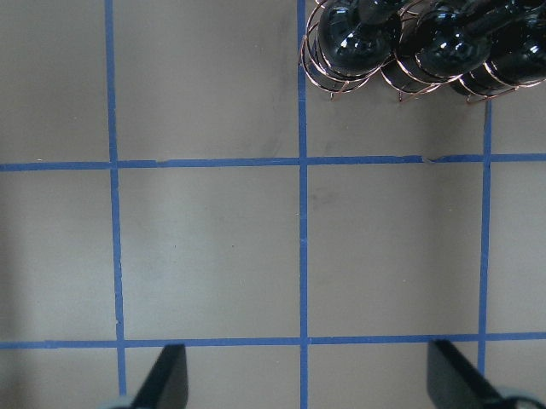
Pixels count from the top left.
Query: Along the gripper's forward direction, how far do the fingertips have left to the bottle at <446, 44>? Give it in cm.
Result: 19.2 cm
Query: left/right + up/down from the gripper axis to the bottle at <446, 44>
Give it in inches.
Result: 5.3 in to the right and 7.0 in up
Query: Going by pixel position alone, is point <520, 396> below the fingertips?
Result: yes
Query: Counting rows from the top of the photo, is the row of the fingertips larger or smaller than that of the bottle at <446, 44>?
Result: larger
